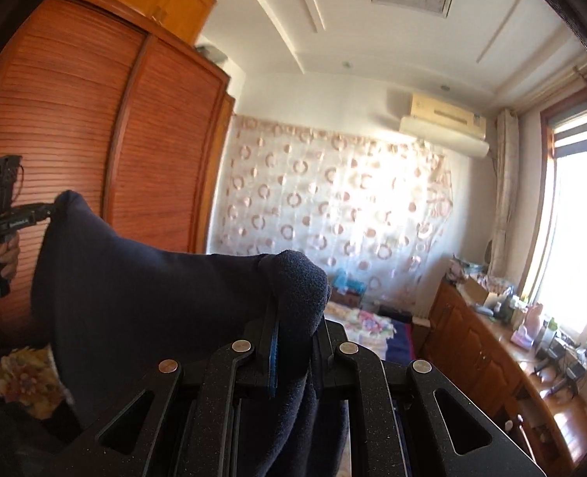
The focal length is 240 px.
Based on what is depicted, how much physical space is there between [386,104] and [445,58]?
807 millimetres

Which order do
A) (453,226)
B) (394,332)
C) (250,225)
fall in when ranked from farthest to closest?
1. (250,225)
2. (453,226)
3. (394,332)

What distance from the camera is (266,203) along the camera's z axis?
7.841ft

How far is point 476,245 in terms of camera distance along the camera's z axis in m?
1.853

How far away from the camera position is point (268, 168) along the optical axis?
2.337 metres

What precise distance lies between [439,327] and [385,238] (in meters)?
0.970

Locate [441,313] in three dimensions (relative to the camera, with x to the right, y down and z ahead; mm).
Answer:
(1323, 674, 1779)

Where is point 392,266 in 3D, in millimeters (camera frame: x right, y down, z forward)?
(926, 262, 2094)

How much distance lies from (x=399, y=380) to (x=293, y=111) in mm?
2534

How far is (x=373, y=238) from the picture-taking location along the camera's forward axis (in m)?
2.142

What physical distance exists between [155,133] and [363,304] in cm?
208.0

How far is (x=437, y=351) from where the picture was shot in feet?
5.146

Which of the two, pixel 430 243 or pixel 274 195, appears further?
pixel 274 195

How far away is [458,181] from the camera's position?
183.7 centimetres

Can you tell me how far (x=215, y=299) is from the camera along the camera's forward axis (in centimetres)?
11.9

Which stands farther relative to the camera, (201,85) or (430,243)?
(430,243)

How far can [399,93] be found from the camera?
6.196 ft

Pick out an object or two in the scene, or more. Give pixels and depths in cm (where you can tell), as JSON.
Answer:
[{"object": "cluttered wooden cabinet", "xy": [494, 338]}, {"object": "wooden wardrobe", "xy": [85, 135]}, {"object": "navy garment", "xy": [151, 303], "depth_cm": 11.5}]
